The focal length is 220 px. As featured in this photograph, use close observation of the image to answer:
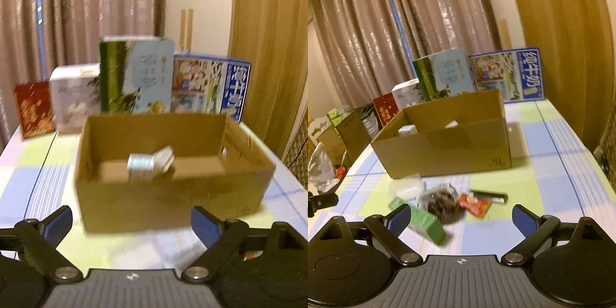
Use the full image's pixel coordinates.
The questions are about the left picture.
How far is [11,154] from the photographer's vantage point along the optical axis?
1.735 feet

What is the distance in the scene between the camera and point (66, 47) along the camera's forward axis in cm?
127.9

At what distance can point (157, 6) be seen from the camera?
1274 millimetres

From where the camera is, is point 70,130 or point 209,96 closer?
point 70,130

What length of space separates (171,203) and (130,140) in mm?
216

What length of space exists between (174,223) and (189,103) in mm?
443

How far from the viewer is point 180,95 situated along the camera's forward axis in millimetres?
687

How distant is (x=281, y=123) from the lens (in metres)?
0.995

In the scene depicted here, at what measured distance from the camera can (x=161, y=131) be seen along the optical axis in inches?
20.09

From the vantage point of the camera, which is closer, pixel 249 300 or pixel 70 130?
pixel 249 300

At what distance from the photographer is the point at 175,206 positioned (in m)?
0.349

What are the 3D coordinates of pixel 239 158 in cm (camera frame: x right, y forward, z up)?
(19.3, 47.6, -1.0)

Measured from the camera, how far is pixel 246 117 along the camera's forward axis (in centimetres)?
90.4

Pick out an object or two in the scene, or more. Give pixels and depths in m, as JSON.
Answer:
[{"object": "bench", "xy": [25, 174], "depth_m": 0.471}, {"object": "cardboard box", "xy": [168, 201], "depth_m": 0.337}]

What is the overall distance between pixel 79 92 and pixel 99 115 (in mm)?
158

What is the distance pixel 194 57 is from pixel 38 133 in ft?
1.720

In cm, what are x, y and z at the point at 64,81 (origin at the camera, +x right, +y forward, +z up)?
(-23.6, 53.2, 19.3)

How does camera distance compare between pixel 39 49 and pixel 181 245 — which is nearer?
pixel 181 245
